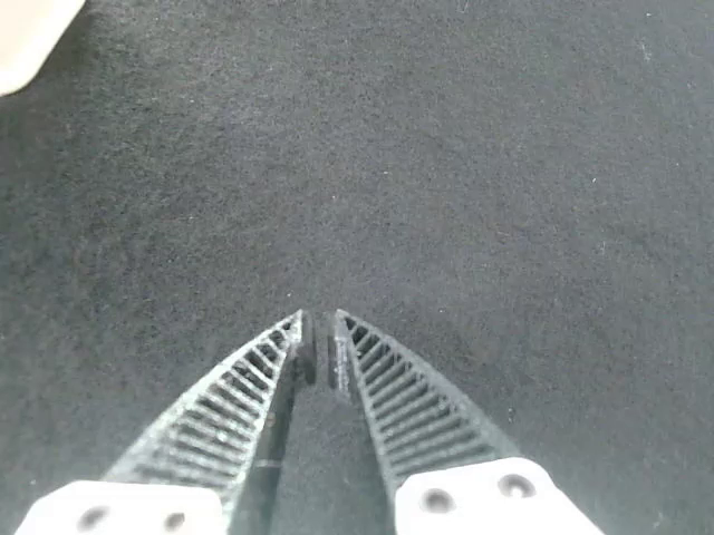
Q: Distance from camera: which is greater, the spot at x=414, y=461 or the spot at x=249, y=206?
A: The spot at x=249, y=206
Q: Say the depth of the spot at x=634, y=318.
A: 0.204 meters
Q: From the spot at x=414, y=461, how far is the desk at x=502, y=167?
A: 0.159 meters
